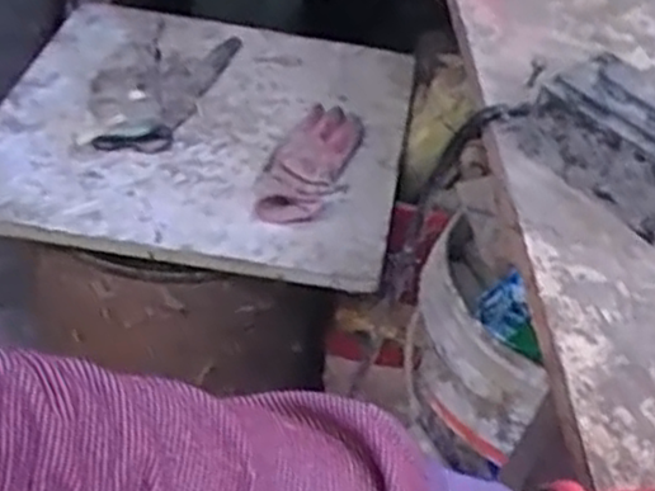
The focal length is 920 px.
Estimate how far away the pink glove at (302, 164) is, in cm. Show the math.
Edges: (338, 106), (270, 222)
True span ≈ 15.5 cm
Span in the image = √((338 − 270)² + (222 − 106)²) = 134 px
Distance from the camera = focal length × true span ÷ span in the image = 920 × 15.5 ÷ 134 = 106.4 cm
